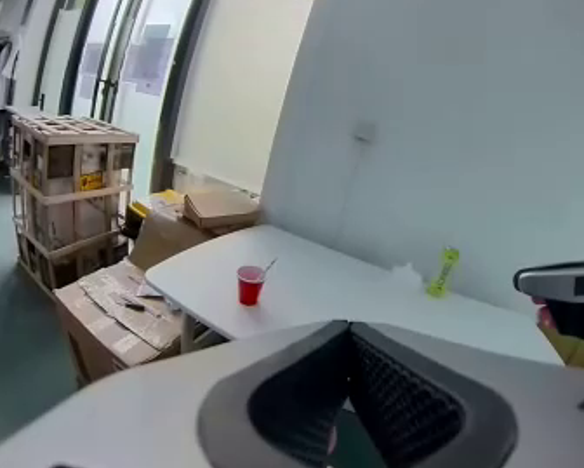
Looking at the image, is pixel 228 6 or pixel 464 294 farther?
pixel 228 6

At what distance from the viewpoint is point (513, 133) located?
0.740m

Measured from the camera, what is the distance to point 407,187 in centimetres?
95.2

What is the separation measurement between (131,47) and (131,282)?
1.919 m

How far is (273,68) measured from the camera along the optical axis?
1362 mm

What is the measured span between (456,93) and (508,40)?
1.124ft

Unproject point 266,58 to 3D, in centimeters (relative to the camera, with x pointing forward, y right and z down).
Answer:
(136.7, -18.8, -102.6)

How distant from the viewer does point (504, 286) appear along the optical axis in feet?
2.917

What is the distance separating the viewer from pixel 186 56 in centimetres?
152.6

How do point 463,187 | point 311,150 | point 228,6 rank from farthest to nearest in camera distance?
point 228,6, point 311,150, point 463,187

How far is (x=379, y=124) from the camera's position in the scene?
36.78 inches

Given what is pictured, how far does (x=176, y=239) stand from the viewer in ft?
3.513

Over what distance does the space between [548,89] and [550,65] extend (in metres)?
0.113

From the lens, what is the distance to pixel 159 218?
1107 millimetres

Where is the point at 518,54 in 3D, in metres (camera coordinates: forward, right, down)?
(0.644, 0.877, -0.708)

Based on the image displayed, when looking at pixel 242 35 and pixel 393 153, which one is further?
pixel 242 35

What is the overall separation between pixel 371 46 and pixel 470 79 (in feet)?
1.404
